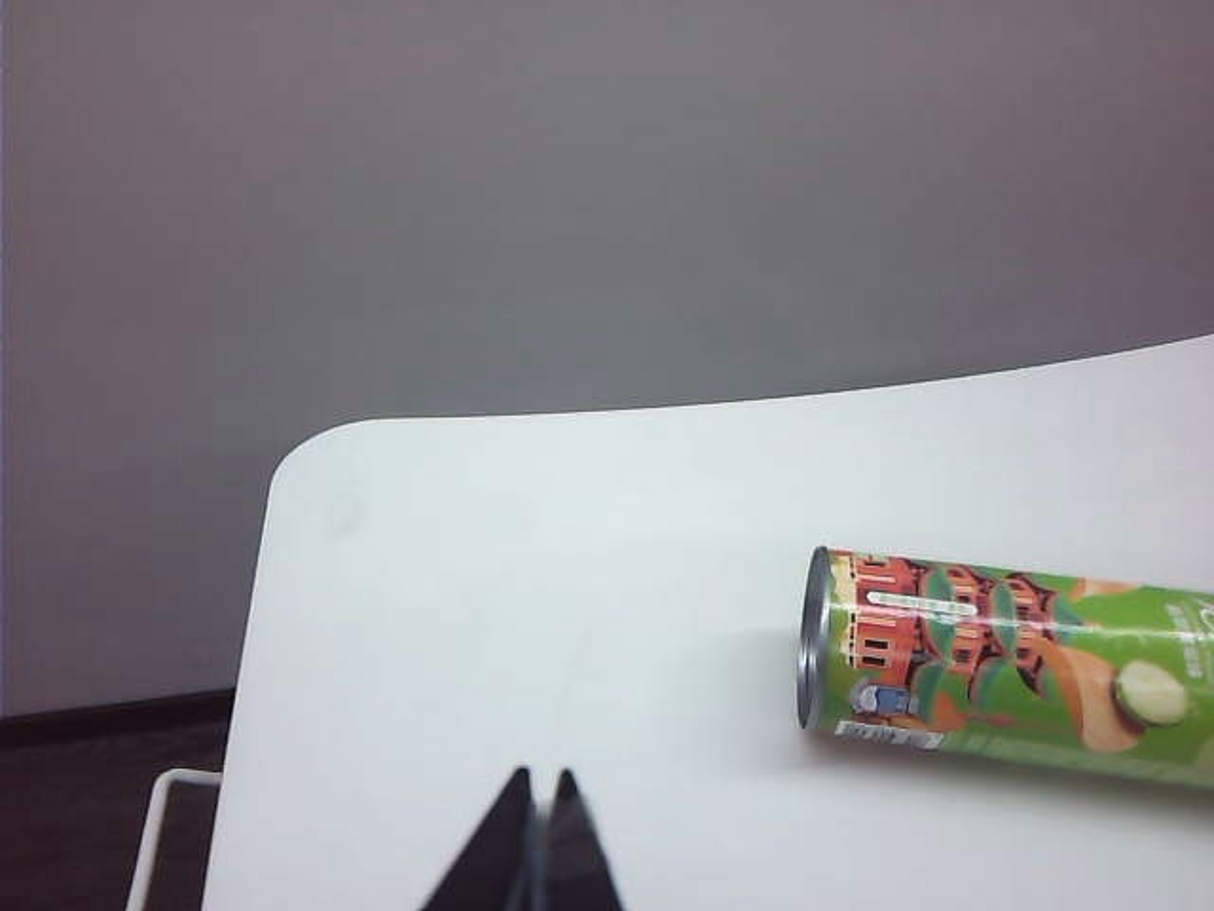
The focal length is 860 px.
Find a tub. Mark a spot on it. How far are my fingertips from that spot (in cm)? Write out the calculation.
Where the fingertips would meet: at (538, 803), depth ≈ 9.5 cm
Tub: at (1015, 665), depth ≈ 27.4 cm
Ahead = object depth - fingertip depth = 27.4 - 9.5 = 17.9 cm
Right of the fingertips ≈ 13.4 cm
Down from the fingertips ≈ 2.8 cm
Distance = √(ahead² + right² + down²) = √(17.9² + 13.4² + 2.8²) = 22.5 cm
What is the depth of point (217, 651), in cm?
102.9
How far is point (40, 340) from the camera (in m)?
0.740
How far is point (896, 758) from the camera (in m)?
0.314
